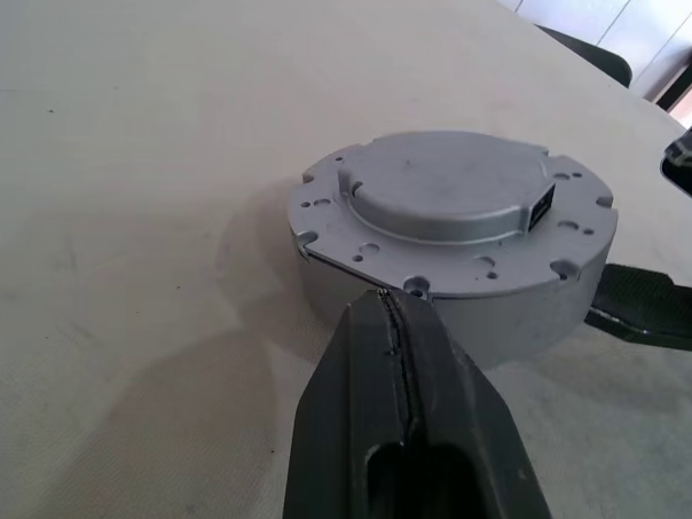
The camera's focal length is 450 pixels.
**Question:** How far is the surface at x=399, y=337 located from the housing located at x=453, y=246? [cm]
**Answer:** 5.4

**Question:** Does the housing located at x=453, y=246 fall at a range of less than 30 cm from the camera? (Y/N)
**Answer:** Y.

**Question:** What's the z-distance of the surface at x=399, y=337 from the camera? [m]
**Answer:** 0.074

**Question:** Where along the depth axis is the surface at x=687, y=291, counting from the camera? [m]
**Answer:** 0.147

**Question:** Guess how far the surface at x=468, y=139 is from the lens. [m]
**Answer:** 0.158

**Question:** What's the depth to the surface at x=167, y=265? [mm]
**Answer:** 138

